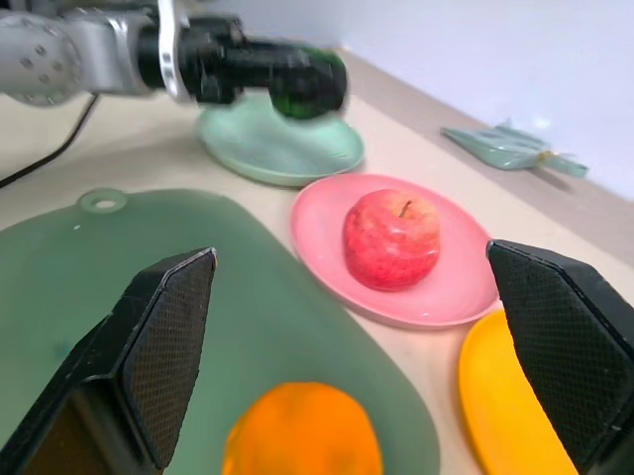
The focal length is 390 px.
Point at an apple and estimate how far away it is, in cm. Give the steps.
Pixel: (390, 227)
Opposite edges: (391, 189), (391, 290)
Span in pixels = 290 − 189 = 101 px
Actual span ≈ 7.9 cm
Depth = focal length × actual span ÷ span in pixels = 390 × 7.9 ÷ 101 = 30.5 cm
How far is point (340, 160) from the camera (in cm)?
45.8
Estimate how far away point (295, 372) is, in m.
0.243
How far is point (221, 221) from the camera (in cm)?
33.9
